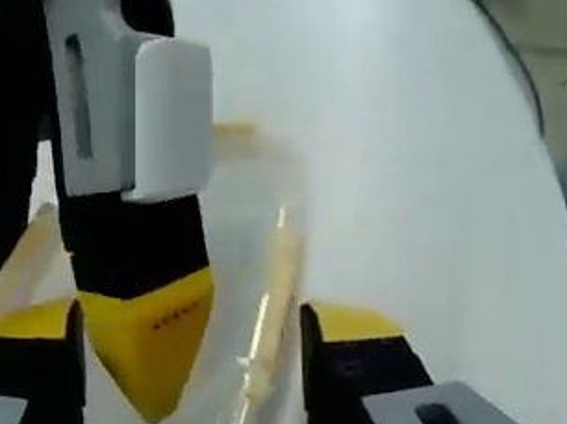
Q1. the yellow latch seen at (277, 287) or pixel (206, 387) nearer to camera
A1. pixel (206, 387)

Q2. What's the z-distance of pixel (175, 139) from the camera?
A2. 2.8 inches

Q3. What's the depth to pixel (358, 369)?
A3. 3.3 inches

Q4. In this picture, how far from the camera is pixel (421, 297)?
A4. 7.7 inches

